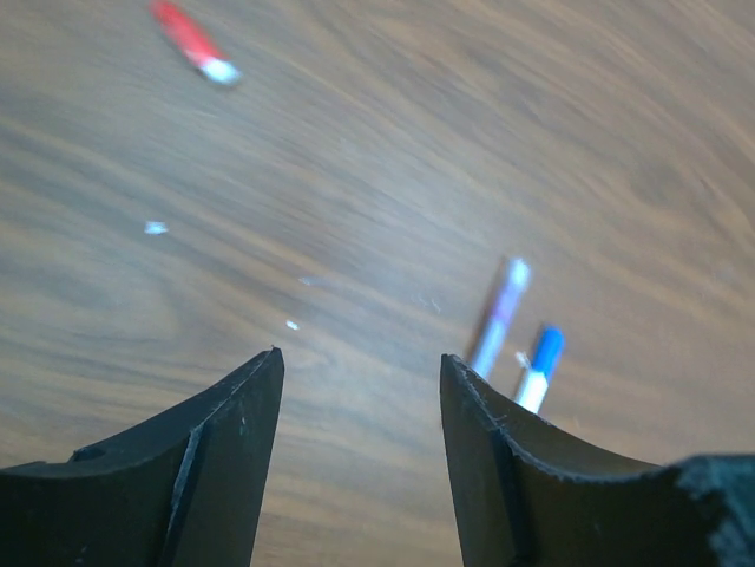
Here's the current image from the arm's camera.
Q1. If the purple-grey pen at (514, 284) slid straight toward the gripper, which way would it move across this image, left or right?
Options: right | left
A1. left

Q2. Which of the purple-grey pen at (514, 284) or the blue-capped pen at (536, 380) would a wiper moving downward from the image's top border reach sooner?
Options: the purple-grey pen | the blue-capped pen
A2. the purple-grey pen

